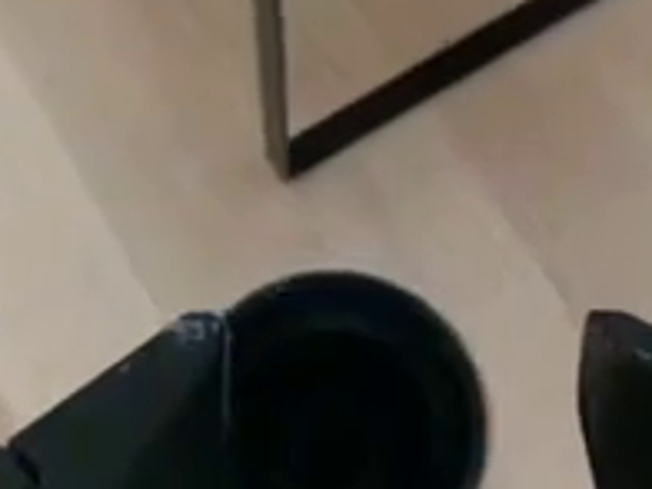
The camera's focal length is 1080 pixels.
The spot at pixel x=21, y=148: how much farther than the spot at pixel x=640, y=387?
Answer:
21.3 cm.
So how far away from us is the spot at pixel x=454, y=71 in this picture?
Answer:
31.0 cm.
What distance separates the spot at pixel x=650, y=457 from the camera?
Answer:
8.8 cm.
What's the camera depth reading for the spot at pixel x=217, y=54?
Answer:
31.2 cm.
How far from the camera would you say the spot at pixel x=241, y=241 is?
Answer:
29.6 cm.
